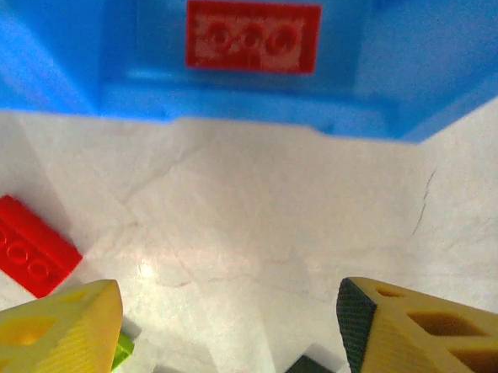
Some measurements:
Would the gripper fingertips be able to reach the red lego seen at <6, 233> by moving at most 8.2cm in a straight line?
A) Yes
B) No
B
Which way across the photo must the red lego seen at <6, 233> be dragged so that it reaches the lime-green lego seen at <124, 349>? Choose right or left.
A) left
B) right
B
Which vertical direction in the frame gets the red lego seen at <6, 233> over to the lime-green lego seen at <124, 349>?
A) down
B) up
A
